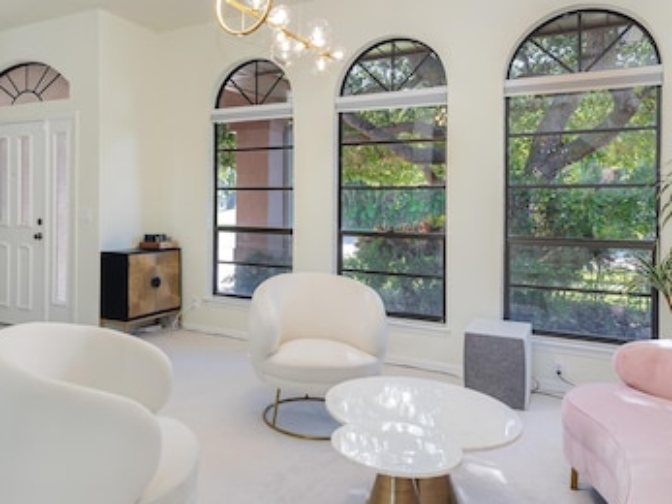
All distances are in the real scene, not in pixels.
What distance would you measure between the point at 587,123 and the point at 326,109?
6.17 feet

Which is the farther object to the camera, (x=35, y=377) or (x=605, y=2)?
(x=605, y=2)

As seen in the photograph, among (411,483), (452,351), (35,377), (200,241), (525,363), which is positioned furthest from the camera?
(200,241)

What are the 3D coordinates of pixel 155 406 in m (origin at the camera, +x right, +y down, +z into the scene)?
(-0.70, 0.59, 2.12)

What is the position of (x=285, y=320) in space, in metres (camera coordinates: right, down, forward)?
(-0.34, 0.43, 3.60)

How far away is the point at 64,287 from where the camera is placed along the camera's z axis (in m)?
5.05

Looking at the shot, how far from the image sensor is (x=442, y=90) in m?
4.42

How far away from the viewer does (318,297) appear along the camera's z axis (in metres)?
3.63

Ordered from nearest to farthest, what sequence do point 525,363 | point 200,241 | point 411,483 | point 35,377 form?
point 35,377 < point 411,483 < point 525,363 < point 200,241

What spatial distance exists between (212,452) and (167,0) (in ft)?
11.9

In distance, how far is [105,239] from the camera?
4.89m

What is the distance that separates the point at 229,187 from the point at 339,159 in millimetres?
1182

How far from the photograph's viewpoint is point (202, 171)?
17.4ft

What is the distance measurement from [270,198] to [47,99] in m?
2.45

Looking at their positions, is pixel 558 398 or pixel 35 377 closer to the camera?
pixel 35 377

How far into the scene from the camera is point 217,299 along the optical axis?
5.32 metres

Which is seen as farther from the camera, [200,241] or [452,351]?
[200,241]

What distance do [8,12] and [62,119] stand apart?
1051mm

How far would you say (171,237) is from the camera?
216 inches

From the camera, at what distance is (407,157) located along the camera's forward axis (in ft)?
15.2

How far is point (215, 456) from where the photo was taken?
9.46 feet

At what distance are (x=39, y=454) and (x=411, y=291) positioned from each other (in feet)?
11.6

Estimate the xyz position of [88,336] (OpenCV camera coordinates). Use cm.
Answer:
(-96, 33, 208)
